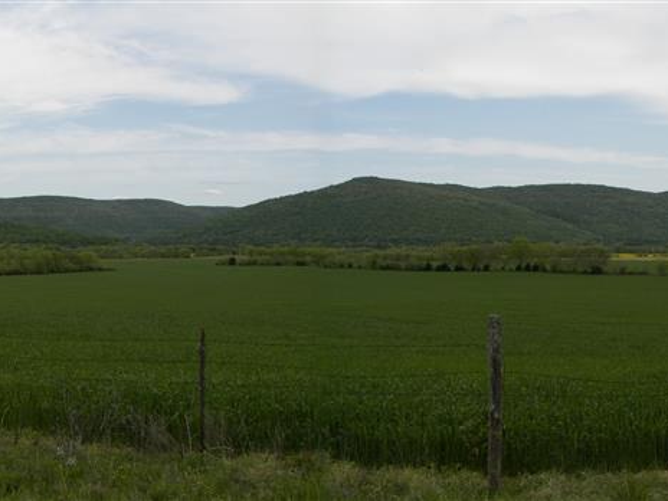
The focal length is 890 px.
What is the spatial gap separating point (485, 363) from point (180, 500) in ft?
45.3

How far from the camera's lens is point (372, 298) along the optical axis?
187 feet

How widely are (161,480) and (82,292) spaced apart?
191ft

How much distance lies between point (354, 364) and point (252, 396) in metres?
6.67

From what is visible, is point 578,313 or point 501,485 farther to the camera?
point 578,313

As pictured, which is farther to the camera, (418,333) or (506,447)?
(418,333)

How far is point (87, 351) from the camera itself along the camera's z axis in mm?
25675

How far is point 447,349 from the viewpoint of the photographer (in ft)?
87.5

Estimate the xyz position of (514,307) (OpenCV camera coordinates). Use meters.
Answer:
(9.91, 3.13, 49.13)

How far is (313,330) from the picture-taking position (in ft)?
114

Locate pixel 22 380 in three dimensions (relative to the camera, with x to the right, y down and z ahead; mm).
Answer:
(-6275, 2624, 17888)

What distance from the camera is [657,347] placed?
90.0 feet

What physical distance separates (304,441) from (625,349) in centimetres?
1674

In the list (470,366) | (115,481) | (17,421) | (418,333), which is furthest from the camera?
(418,333)

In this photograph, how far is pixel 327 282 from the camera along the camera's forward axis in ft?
254

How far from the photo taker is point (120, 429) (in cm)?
1399

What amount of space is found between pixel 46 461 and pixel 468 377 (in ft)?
32.2

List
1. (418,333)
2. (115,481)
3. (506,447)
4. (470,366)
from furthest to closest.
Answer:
(418,333), (470,366), (506,447), (115,481)

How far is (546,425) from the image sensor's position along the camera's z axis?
498 inches

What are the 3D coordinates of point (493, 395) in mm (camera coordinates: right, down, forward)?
(1789, 1629, 10071)

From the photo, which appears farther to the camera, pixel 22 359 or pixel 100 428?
pixel 22 359

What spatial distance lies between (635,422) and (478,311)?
1299 inches

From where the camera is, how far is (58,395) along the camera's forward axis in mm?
15812
